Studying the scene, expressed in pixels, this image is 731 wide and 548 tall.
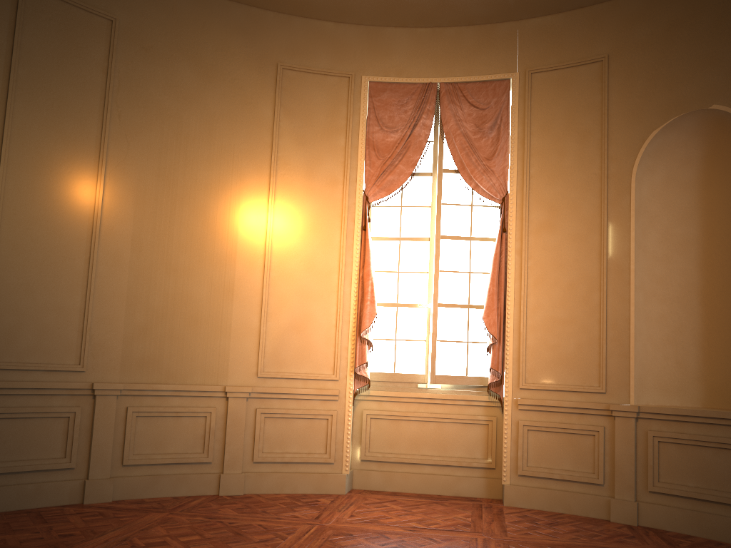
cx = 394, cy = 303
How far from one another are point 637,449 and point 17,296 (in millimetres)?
4677

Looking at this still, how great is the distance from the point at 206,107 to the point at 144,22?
2.62 feet

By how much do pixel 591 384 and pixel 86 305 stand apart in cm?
397

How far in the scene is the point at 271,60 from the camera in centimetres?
569

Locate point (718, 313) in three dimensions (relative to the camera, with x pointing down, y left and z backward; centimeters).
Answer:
(8, -254, -497)

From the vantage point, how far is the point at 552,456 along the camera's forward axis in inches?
203

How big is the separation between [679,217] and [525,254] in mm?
1264

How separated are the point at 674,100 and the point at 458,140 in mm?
1783

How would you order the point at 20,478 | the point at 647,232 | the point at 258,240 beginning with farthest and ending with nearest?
the point at 258,240 → the point at 647,232 → the point at 20,478

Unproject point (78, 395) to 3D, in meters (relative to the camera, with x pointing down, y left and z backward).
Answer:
(0.69, 2.36, -4.73)

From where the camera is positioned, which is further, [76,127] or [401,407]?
[401,407]

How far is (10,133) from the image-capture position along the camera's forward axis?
14.7 ft

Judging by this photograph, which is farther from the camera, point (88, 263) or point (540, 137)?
point (540, 137)

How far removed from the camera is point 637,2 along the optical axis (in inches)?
205

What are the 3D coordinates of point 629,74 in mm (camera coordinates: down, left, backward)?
(-1875, -1928, -5188)

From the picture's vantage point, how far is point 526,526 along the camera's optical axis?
454cm

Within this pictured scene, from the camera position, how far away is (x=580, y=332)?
17.0 ft

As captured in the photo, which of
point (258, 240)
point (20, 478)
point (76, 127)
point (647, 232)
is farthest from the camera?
point (258, 240)

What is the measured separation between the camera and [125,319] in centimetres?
497

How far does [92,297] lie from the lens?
15.8 feet

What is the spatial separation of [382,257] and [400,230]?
300mm

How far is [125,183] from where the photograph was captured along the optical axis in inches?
198

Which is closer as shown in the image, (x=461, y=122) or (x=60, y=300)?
(x=60, y=300)
